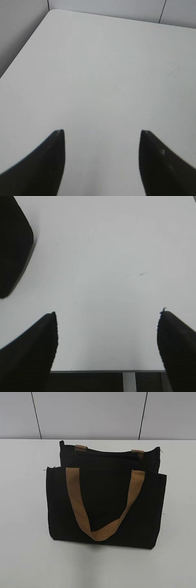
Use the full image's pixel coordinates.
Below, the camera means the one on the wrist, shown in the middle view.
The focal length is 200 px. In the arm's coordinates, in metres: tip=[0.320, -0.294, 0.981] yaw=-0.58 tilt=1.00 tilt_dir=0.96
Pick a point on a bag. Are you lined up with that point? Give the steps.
Bag: at (1, 245)
Going straight down, the gripper lands at: (100, 380)
Error right in the picture: about -0.154 m
Error up in the picture: about 0.180 m
Picture right, in the arm's axes = (cos(yaw), sin(yaw)) = (cos(-0.58), sin(-0.58)) = (0.836, -0.548)
Picture up, in the arm's axes = (-sin(yaw), cos(yaw)) = (0.548, 0.836)
Move = error right * picture right + error up * picture up = -0.154 * (0.836, -0.548) + 0.180 * (0.548, 0.836) = (-0.030, 0.235) m
New position = tip + move = (0.320, -0.294) + (-0.030, 0.235) = (0.290, -0.059) m
Distance to move = sqrt((-0.030)^2 + 0.235^2) = 0.237 m
Lined up (within 0.02 m)? 0.237 >= 0.02, so no
